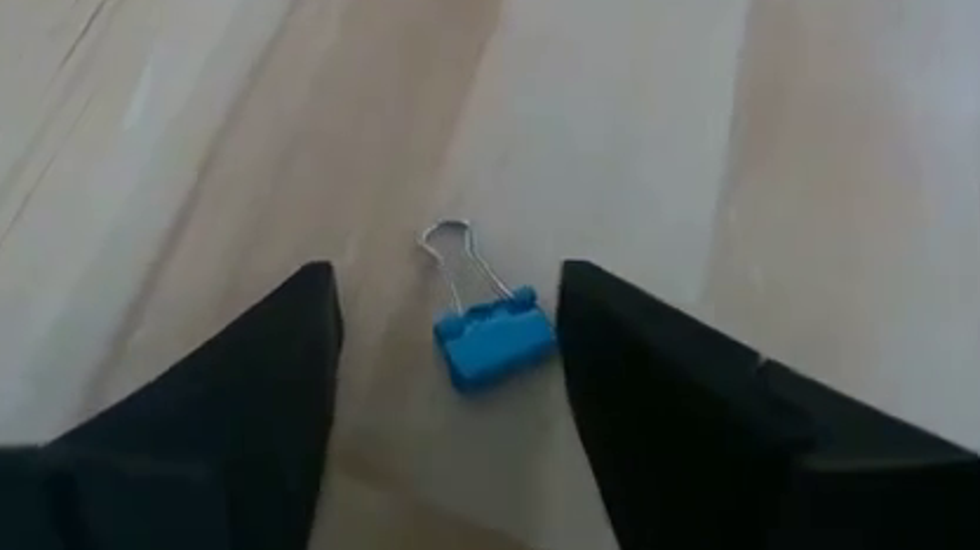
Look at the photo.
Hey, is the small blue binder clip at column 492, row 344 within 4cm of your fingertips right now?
Yes.
